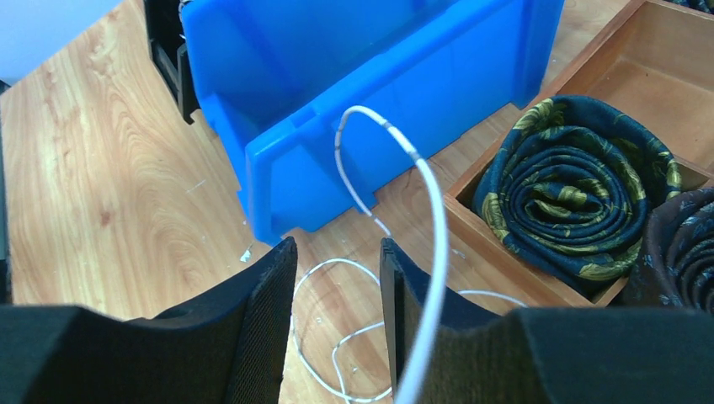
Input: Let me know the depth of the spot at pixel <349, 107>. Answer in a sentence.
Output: The depth of the spot at pixel <349, 107> is 0.172 m.
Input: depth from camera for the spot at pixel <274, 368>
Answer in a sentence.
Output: The camera is separated from the spot at pixel <274, 368> by 0.102 m.
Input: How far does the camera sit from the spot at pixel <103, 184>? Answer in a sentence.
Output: The estimated depth of the spot at pixel <103, 184> from the camera is 0.373 m.
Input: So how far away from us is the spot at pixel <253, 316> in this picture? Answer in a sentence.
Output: The distance between the lens and the spot at pixel <253, 316> is 0.081 m.
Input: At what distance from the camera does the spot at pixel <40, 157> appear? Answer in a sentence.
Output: Relative to the camera, the spot at pixel <40, 157> sits at a depth of 0.428 m.
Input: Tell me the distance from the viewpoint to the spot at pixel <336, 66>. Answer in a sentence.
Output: Looking through the camera, the spot at pixel <336, 66> is about 0.323 m away.
